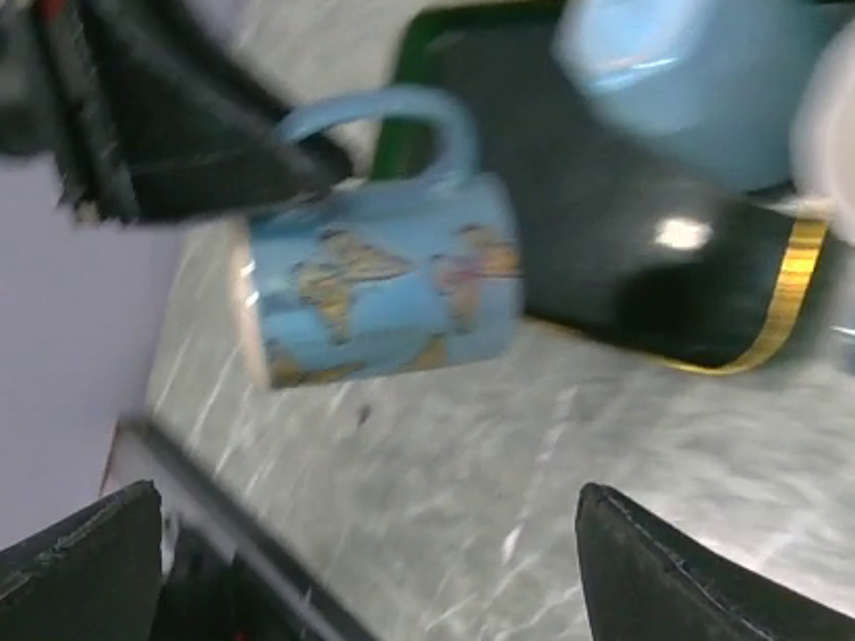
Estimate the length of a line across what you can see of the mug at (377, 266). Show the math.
Real span ≈ 11.2 cm
Endpoints: (352, 92), (393, 373)
Span in the image = √((393 - 352)² + (373 - 92)²) = 284 px
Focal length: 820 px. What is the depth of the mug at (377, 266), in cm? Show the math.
Depth = focal length · real span / span in the image = 820 · 11.2 / 284 = 32.3 cm
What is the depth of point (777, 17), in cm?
30.0
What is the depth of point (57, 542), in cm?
10.9
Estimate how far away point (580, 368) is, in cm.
44.8
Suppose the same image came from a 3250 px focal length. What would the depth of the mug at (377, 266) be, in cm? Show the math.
Depth = focal length · real span / span in the image = 3250 · 11.2 / 284 = 128.2 cm
